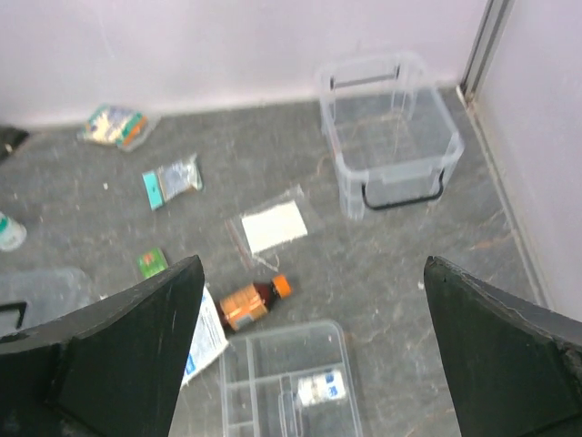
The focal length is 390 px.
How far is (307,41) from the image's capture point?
66.0 centimetres

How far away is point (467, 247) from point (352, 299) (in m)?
0.184

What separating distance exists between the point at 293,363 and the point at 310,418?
67 mm

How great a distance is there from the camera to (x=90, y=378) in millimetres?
78

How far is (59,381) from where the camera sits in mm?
69

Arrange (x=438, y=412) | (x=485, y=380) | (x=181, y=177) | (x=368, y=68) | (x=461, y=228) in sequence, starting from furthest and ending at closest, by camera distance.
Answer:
1. (x=181, y=177)
2. (x=368, y=68)
3. (x=461, y=228)
4. (x=438, y=412)
5. (x=485, y=380)

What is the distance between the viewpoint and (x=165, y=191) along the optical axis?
654mm

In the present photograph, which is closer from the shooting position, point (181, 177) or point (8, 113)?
point (181, 177)

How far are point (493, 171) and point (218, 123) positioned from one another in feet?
1.573

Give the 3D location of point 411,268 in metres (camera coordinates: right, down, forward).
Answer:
(0.171, 0.070, 0.545)

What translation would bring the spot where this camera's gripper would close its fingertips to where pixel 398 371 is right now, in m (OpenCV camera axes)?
(0.127, 0.174, 0.332)

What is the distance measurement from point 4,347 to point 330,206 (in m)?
0.557

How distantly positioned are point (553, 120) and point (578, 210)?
4.90 inches

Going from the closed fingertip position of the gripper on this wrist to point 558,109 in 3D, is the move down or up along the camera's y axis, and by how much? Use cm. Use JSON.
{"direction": "up", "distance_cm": 15.7}

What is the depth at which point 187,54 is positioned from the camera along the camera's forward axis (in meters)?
0.678

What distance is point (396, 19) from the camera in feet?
2.062

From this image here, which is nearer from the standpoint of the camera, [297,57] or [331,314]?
[331,314]

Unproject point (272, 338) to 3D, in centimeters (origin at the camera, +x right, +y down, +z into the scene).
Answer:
(-2.4, 15.9, 52.3)

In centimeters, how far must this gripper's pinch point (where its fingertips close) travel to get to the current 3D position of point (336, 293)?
40.6

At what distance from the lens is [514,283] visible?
1.693 feet

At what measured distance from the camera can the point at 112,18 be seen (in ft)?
2.036

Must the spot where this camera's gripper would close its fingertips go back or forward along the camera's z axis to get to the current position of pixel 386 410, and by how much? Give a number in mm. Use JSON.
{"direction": "forward", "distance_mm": 313}

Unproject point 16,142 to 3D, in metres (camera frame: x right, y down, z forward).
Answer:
(-0.505, -0.140, 0.756)

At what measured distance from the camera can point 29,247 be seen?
0.642 meters

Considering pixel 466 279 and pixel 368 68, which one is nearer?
pixel 466 279

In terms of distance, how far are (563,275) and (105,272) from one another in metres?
0.648

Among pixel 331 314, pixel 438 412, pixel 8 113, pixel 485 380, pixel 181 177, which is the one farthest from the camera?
pixel 8 113
